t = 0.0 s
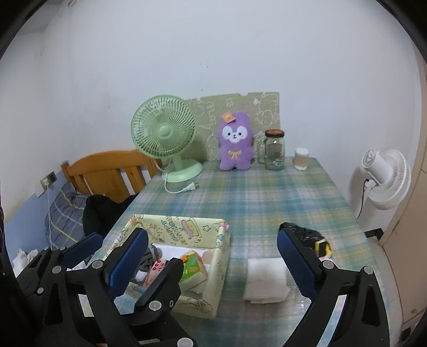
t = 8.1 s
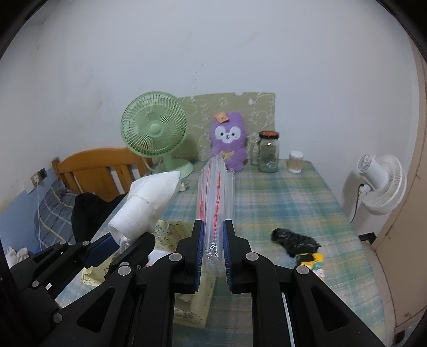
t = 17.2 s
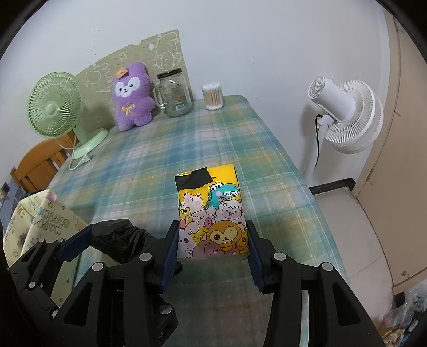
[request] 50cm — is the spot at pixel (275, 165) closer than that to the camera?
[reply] Yes.
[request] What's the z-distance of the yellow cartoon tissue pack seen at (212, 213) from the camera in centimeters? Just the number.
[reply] 11.1
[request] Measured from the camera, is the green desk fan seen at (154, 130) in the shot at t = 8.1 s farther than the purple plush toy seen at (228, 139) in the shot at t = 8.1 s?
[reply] No.
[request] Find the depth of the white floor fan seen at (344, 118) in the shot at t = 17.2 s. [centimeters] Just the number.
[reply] 37.4
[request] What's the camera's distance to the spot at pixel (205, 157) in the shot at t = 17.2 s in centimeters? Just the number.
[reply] 28.5
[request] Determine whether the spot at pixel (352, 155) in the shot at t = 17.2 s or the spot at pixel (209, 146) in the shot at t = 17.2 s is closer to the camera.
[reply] spot at pixel (209, 146) in the shot at t = 17.2 s
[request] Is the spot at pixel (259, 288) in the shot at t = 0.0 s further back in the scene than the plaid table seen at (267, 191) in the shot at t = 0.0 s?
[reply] No.
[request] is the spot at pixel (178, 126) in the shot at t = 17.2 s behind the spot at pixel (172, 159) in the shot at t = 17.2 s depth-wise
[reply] Yes.
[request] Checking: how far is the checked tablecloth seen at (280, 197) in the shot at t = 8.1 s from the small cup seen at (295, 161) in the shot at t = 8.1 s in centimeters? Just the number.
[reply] 17.4
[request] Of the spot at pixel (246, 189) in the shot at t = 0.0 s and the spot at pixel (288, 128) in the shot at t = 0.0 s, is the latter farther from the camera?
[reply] Yes.
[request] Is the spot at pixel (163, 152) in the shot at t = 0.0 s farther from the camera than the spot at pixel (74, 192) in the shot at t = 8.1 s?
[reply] No.
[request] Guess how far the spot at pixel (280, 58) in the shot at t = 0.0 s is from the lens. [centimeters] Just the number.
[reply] 44.7
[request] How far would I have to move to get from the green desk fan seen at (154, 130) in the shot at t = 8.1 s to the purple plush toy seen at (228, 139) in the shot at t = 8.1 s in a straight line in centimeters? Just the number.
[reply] 25.4
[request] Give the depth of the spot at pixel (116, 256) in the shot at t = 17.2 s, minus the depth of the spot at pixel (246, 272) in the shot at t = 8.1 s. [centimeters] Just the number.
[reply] 5.6
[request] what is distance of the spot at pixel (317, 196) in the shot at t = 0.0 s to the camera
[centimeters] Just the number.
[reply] 41.7
